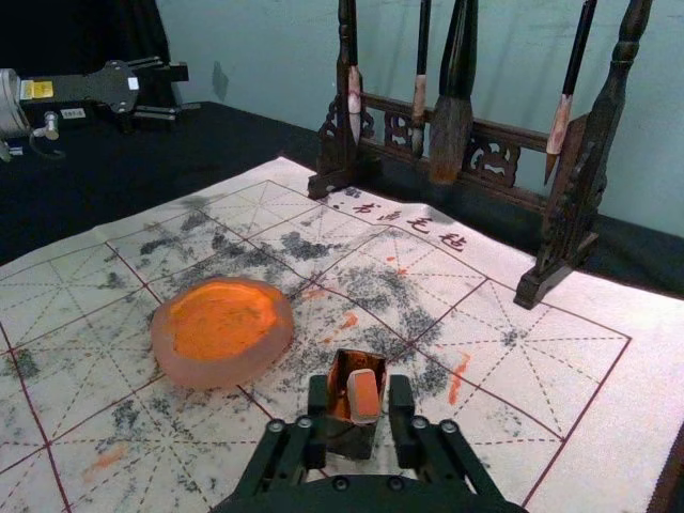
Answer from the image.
Prompt: Camera distance of the orange-ended block at (x=363, y=397)?
Response: 15.6 cm

Prompt: What is the depth value of the surface at (x=17, y=145)?
Response: 40.4 cm

Prompt: Can you tell how far the surface at (x=279, y=235) is from the camera?
Response: 40.2 cm

